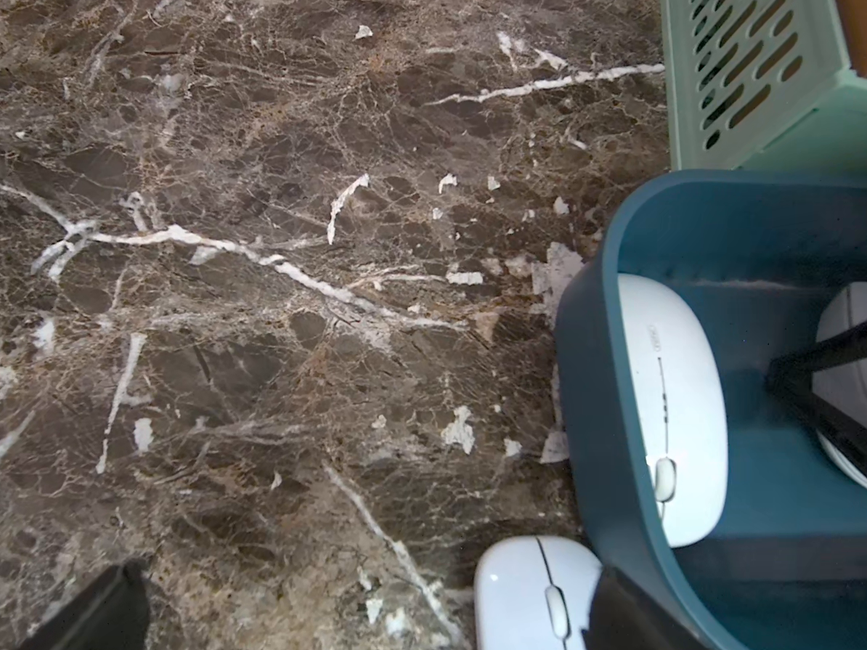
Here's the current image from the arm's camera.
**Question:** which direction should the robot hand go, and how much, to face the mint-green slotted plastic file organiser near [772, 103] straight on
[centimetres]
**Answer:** Jog 17.8 cm to the right and 6.9 cm up.

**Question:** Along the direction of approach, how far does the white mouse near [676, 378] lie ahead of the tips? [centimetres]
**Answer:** About 10.0 cm, forward only.

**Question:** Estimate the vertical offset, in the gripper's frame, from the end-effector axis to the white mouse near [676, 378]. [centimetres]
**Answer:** The TCP, moving up or down in the tool frame to center on the white mouse near [676, 378], needs to go 2.1 cm down.

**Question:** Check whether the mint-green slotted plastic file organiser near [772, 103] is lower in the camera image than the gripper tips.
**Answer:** No.

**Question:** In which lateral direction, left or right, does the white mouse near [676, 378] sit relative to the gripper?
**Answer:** Right.

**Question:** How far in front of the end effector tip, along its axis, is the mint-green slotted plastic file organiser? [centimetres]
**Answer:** About 16.5 cm along the axis.

